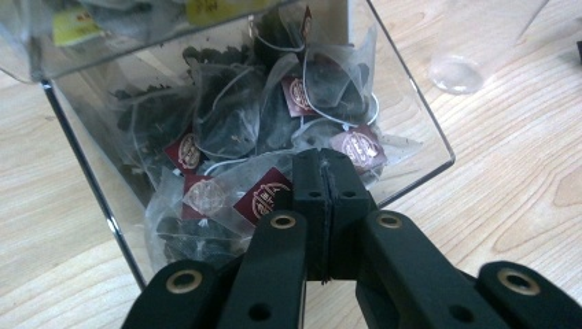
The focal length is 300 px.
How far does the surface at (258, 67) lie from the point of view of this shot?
Estimated at 143 mm.
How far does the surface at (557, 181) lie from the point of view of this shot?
Estimated at 204 mm.
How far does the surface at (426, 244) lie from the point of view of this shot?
Estimated at 65 mm.
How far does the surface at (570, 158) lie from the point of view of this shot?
Estimated at 215 mm.
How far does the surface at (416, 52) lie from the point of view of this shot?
Estimated at 294 mm.
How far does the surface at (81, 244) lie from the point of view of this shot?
Estimated at 189 mm.
